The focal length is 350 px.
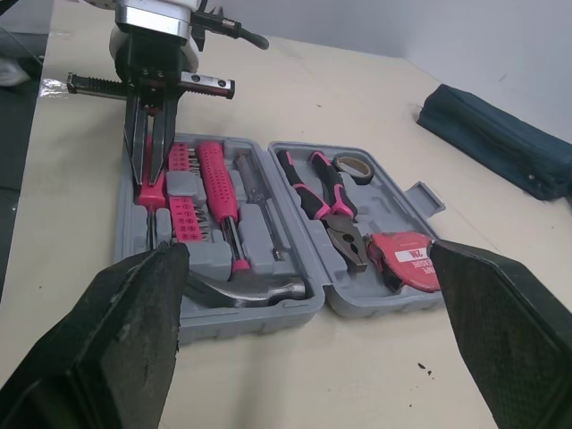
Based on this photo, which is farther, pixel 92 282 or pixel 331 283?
pixel 331 283

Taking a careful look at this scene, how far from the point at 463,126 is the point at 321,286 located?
457 mm

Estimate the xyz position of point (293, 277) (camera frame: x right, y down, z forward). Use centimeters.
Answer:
(0.3, 4.0, 23.4)

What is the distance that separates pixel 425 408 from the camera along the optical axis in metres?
0.205

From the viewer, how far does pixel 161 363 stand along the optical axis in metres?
0.075

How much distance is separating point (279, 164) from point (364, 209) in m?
0.088

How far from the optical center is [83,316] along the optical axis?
5.9cm

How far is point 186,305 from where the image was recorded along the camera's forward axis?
0.204 meters

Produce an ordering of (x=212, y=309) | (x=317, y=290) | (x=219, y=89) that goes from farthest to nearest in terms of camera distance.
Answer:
(x=219, y=89) → (x=317, y=290) → (x=212, y=309)

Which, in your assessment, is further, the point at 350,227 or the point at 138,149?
the point at 350,227

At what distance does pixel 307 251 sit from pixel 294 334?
0.059 m

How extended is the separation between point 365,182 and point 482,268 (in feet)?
0.975

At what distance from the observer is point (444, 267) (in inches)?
3.67

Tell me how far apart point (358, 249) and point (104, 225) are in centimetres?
18.3

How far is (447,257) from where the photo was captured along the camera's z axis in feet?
0.301

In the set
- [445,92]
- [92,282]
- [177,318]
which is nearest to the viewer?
[92,282]

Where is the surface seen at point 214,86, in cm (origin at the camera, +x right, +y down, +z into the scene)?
(-5.8, -10.1, 27.0)

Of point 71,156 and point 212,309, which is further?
point 71,156

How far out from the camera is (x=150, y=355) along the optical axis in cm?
6.9

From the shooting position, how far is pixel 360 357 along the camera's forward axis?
22.0cm

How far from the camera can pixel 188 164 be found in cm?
29.0

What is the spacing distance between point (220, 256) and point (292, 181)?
0.392 ft

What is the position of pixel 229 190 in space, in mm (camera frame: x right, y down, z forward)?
(-47, -21, 276)
